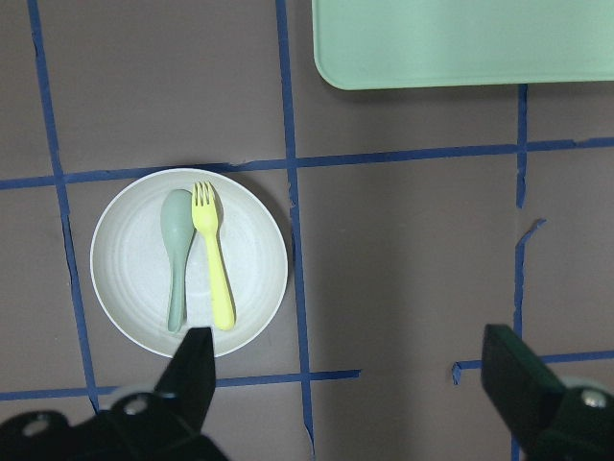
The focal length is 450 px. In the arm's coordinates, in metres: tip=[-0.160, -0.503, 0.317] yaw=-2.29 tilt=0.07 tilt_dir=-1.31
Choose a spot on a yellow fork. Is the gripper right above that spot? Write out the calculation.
Yellow fork: at (205, 220)
Going straight down, the gripper lands at: (320, 223)
Offset right in the picture ~ -0.114 m
Offset up in the picture ~ 0.008 m
Picture right, in the arm's axes = (cos(yaw), sin(yaw)) = (cos(-2.29), sin(-2.29)) = (-0.659, -0.752)
Picture up, in the arm's axes = (-sin(yaw), cos(yaw)) = (0.752, -0.659)
Move = offset right * picture right + offset up * picture up = -0.114 * (-0.659, -0.752) + 0.008 * (0.752, -0.659) = (0.081, 0.080) m
Goal = tip + move = (-0.160, -0.503) + (0.081, 0.080) = (-0.079, -0.423) m
Distance to move = sqrt(0.081**2 + 0.080**2) = 0.114 m
Lined up (within 0.02 m)? 0.114 >= 0.02, so no
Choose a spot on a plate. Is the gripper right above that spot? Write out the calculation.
Plate: at (129, 259)
Going straight down, the gripper lands at: (320, 223)
Offset right in the picture ~ -0.201 m
Offset up in the picture ~ -0.035 m
Picture right, in the arm's axes = (cos(yaw), sin(yaw)) = (cos(-2.29), sin(-2.29)) = (-0.659, -0.752)
Picture up, in the arm's axes = (-sin(yaw), cos(yaw)) = (0.752, -0.659)
Move = offset right * picture right + offset up * picture up = -0.201 * (-0.659, -0.752) + (-0.035) * (0.752, -0.659) = (0.106, 0.174) m
Goal = tip + move = (-0.160, -0.503) + (0.106, 0.174) = (-0.054, -0.329) m
Distance to move = sqrt(0.106**2 + 0.174**2) = 0.204 m
Lined up (within 0.02 m)? 0.204 >= 0.02, so no
